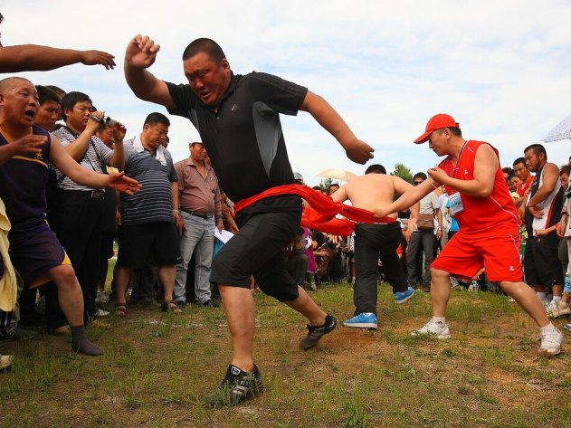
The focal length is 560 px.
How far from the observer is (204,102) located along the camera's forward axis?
4014 mm

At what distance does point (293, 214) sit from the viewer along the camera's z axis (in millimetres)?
4059

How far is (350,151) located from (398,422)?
1766 millimetres

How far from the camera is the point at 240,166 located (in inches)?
154

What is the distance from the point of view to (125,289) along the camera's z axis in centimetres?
711

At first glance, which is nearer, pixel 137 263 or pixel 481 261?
pixel 481 261

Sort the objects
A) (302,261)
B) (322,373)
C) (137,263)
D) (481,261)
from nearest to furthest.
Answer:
1. (322,373)
2. (481,261)
3. (137,263)
4. (302,261)

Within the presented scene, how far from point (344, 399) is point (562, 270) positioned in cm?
520

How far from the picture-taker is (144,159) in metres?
7.24

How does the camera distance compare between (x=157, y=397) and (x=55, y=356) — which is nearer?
(x=157, y=397)

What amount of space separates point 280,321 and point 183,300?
1.75m

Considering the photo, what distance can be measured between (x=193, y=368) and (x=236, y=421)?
1219 millimetres

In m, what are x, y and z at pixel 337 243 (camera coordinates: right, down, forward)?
(1.07, 0.62, 11.57)

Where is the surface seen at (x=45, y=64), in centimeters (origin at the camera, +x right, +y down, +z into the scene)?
(-141, -88, 335)

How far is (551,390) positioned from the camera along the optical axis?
389 centimetres

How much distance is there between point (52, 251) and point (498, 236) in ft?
12.8

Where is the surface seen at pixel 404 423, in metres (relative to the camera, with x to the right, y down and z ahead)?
(0.68, 1.21, 3.21)

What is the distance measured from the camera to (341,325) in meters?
6.30

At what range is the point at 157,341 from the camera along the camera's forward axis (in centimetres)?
539

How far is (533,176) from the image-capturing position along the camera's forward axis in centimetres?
862

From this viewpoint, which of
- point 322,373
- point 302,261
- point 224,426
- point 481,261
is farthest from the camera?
point 302,261

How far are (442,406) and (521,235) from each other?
25.2 feet

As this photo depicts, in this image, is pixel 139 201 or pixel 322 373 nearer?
pixel 322 373
